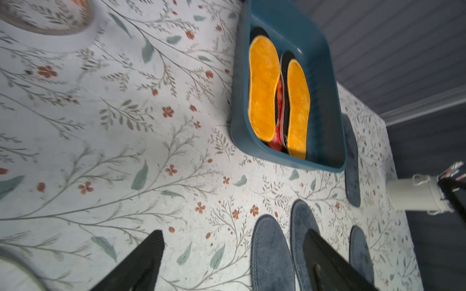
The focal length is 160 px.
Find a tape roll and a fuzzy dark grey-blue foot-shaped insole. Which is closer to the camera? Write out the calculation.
Tape roll: at (71, 39), depth ≈ 18.4 cm
Fuzzy dark grey-blue foot-shaped insole: at (352, 172), depth ≈ 43.5 cm
Compare the depths: 18.4 < 43.5
Closer: tape roll
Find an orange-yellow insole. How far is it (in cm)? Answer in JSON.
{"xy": [264, 63], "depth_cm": 31.3}
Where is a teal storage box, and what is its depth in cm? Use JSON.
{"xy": [295, 34], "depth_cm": 42.0}
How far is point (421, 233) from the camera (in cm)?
53.6
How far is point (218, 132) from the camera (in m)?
0.267
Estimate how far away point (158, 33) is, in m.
0.257
